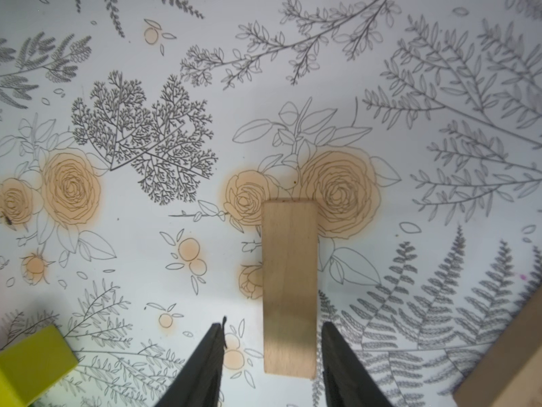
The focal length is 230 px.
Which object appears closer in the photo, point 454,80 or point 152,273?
point 454,80

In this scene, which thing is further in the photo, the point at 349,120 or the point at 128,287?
the point at 128,287

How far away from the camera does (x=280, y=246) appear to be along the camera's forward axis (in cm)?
10.1

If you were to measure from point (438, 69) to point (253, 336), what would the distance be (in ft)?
0.483

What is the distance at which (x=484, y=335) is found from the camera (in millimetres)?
104

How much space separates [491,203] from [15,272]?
0.872 feet

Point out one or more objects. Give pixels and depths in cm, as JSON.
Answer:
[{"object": "flat tan block", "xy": [289, 282], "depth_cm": 10.1}]

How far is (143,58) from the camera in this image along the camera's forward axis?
11.8 cm

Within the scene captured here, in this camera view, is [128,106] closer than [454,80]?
No

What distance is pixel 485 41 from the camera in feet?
0.311

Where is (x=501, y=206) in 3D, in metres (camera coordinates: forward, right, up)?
(0.099, 0.100, -0.001)

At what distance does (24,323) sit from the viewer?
0.146m

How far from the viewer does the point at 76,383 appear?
0.472ft

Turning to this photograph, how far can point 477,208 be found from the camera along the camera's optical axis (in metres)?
0.100

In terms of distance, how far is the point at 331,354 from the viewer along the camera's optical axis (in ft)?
0.264

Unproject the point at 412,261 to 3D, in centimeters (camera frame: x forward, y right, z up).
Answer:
(10.6, 6.6, -2.5)

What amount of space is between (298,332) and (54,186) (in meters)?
0.157

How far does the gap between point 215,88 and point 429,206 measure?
0.373ft
